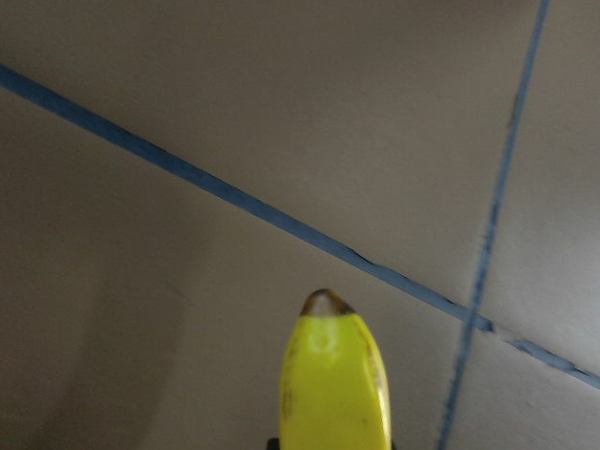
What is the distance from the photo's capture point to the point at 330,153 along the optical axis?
29.7 centimetres

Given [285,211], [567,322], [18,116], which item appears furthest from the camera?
[567,322]

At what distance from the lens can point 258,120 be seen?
0.911ft

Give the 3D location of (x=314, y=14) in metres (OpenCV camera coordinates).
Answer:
(0.010, -0.143, 0.302)

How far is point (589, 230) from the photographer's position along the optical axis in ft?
1.330

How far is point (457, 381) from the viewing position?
32.5 centimetres

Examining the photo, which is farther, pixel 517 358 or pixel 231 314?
pixel 517 358

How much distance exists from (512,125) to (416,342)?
203 mm

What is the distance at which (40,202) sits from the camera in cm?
22.4

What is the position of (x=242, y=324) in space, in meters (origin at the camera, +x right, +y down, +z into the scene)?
(-0.034, 0.059, 0.262)

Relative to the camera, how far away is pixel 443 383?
1.046 feet

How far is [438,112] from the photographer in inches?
13.43

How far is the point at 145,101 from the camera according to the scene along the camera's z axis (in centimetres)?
25.0

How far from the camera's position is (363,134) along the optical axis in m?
0.310

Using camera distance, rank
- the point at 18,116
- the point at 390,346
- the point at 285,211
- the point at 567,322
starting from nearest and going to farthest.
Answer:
the point at 18,116 → the point at 285,211 → the point at 390,346 → the point at 567,322

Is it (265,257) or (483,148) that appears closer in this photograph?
(265,257)

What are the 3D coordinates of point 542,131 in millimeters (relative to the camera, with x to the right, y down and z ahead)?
(214, -82, 390)

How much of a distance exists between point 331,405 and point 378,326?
7.22 inches

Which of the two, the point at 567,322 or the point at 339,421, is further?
the point at 567,322

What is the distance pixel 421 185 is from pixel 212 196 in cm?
15.7

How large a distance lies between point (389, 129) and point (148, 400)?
0.766 feet

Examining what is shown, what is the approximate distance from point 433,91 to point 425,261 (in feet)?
0.427
